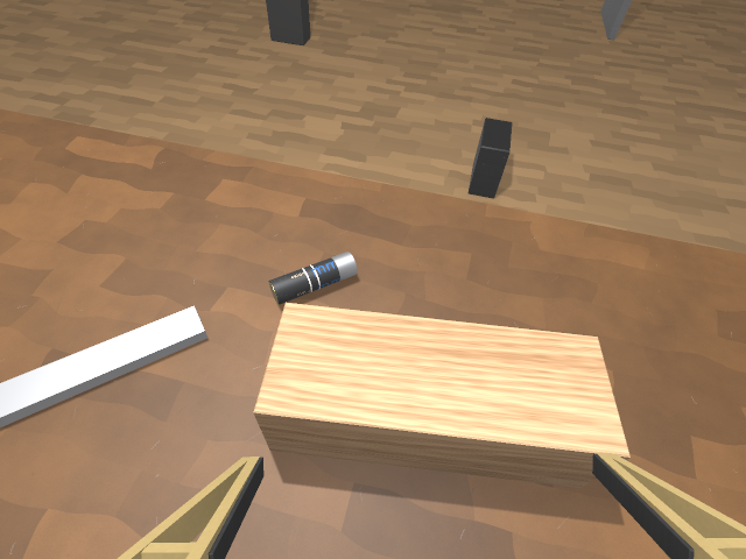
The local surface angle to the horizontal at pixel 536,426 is 0°.
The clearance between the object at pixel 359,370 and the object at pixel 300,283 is 41 millimetres.
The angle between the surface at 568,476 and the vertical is 0°.
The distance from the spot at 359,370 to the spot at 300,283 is 117 millimetres.
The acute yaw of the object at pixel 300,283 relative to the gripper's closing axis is 29°.
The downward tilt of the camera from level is 51°.
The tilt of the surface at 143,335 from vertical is 90°.
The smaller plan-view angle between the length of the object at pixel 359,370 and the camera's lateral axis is 6°.
